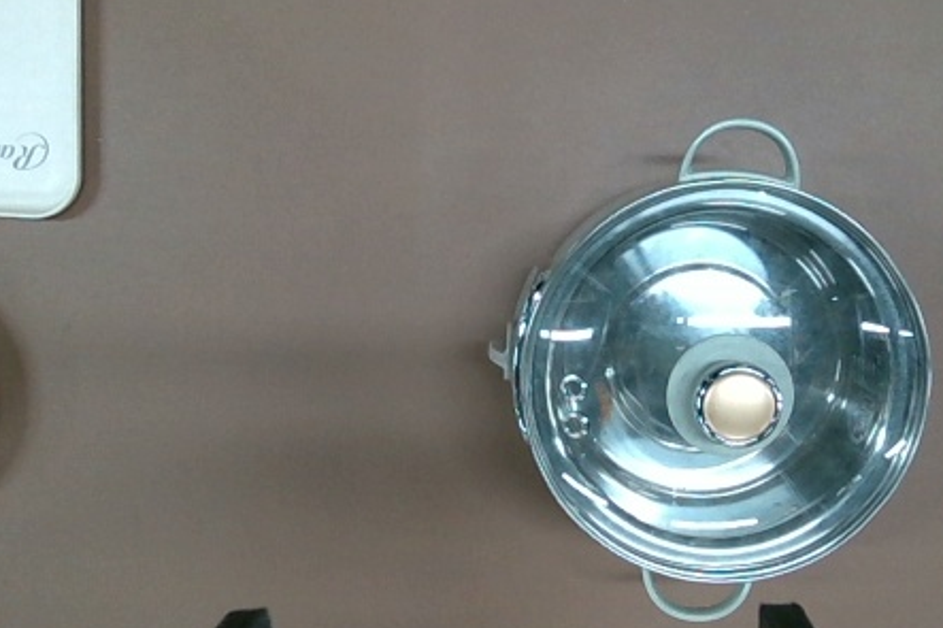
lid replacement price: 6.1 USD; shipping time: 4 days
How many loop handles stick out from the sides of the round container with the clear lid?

There are two loop handles.

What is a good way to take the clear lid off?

Grip the knob in the middle of the lid and lift it straight up, taking care not to knock the lid against anything.

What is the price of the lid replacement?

6.1 USD

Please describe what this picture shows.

A pot with a clear lid and pale handles sits on a brown surface, with the corner of a white object with script lettering at the upper left.

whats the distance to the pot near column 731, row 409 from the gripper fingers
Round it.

28 cm

